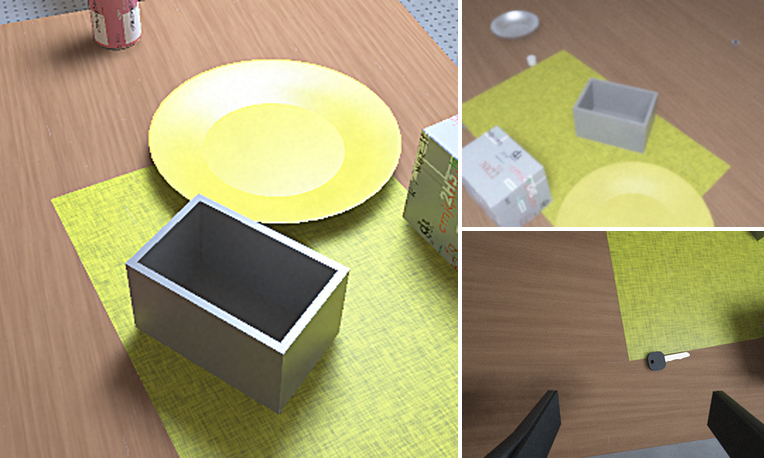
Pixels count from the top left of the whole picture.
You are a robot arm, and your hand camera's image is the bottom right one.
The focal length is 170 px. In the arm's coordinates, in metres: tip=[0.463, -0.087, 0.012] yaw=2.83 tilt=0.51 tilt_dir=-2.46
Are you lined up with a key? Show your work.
Key: pixel (661, 360)
Where the gripper would land: (605, 392)
Offset right in the image ≈ 0.058 m
Offset up in the image ≈ 0.030 m
Image right, in the arm's axes = (cos(yaw), sin(yaw)) = (cos(2.83), sin(2.83)) = (-0.952, 0.307)
Image up, in the arm's axes = (-sin(yaw), cos(yaw)) = (-0.307, -0.952)
Move = offset right * image right + offset up * image up = 0.058 * (-0.952, 0.307) + 0.030 * (-0.307, -0.952) = (-0.064, -0.011) m
New position = tip + move = (0.463, -0.087) + (-0.064, -0.011) = (0.399, -0.098) m
Distance to move = sqrt((-0.064)^2 + (-0.011)^2) = 0.065 m
Lined up (within 0.02 m)? 0.065 >= 0.02, so no
